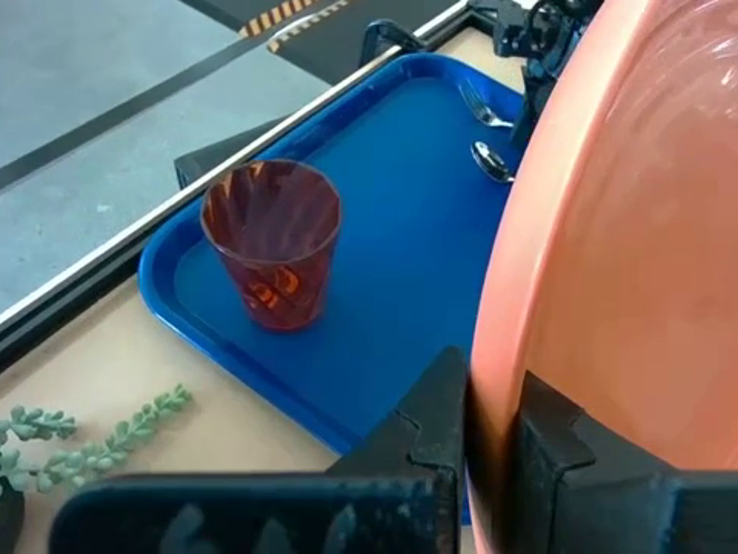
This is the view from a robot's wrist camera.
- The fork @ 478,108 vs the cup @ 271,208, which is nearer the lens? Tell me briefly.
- The cup, it seems.
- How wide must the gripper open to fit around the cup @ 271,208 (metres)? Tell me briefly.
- 0.092 m, roughly.
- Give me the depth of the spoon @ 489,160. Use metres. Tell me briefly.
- I'd estimate 0.574 m.
